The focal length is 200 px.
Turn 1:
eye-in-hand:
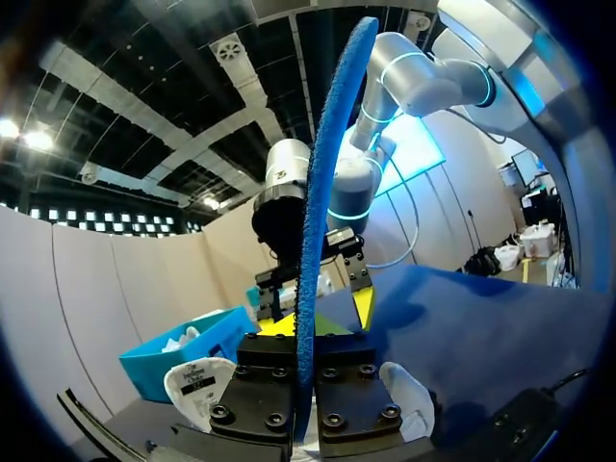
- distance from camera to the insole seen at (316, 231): 0.2 feet
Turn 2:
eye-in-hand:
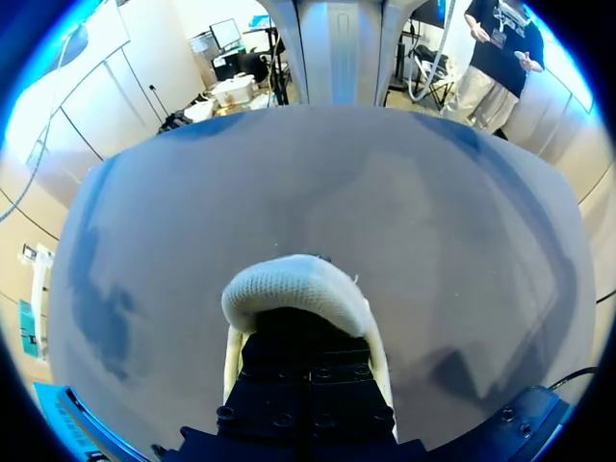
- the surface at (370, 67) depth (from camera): 1.4 feet
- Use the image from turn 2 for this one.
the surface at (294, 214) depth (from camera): 0.7 feet
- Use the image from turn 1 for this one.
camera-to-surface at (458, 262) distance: 6.0 feet
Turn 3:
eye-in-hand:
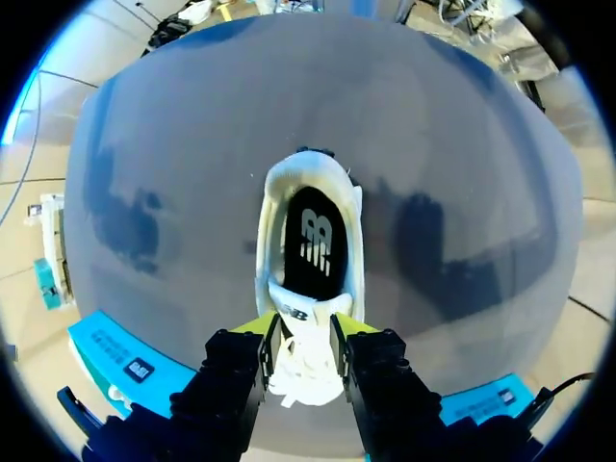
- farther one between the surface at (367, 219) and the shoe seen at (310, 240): the surface at (367, 219)
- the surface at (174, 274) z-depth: 0.8 feet
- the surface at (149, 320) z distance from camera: 0.9 feet
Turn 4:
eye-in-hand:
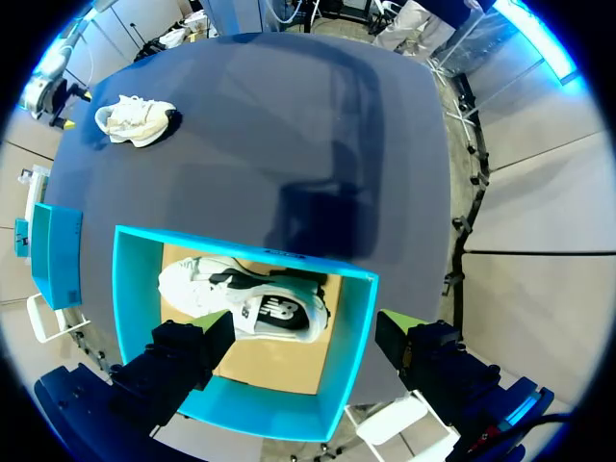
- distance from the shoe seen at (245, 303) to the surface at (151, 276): 0.7 feet
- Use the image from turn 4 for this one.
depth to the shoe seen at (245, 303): 0.8 feet
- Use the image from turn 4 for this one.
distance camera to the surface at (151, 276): 1.0 feet
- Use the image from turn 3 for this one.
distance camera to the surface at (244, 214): 0.7 feet
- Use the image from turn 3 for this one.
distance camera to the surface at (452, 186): 0.6 feet
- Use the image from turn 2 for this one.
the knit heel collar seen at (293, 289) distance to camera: 0.2 feet
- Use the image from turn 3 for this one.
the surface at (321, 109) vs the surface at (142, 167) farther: the surface at (142, 167)
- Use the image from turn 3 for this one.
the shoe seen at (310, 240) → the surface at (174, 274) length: 0.7 feet
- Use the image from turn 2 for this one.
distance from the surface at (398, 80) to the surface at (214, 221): 8.4 feet
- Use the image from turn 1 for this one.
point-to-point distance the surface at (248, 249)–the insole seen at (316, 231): 8.0 feet
